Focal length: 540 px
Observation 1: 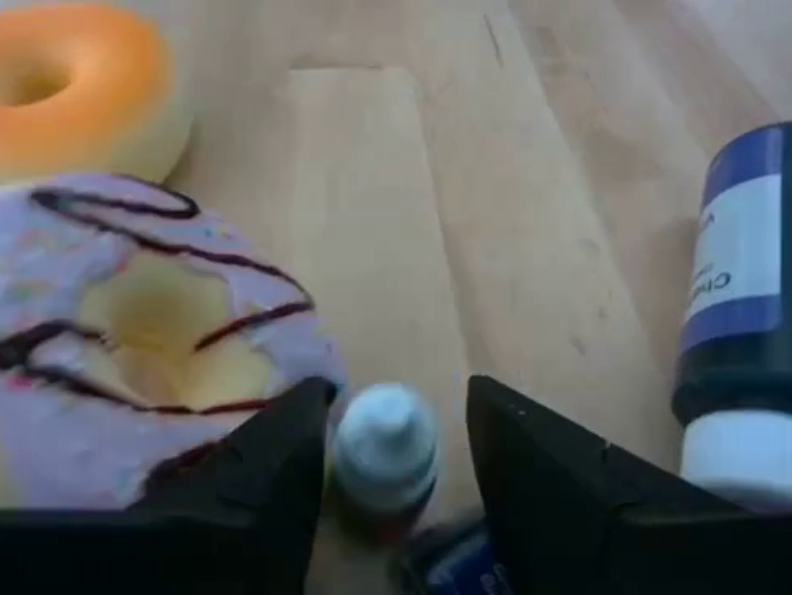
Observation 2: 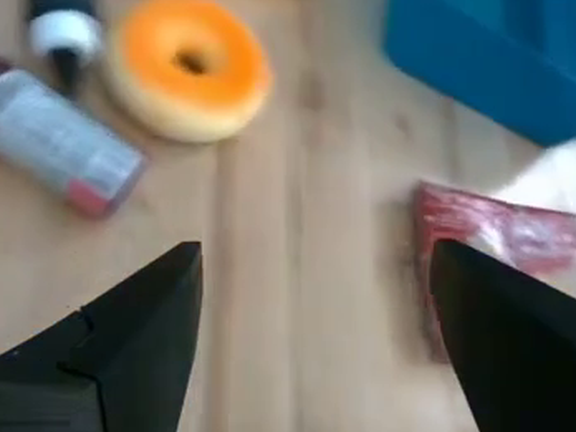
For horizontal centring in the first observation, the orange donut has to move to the right.
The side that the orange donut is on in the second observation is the left.
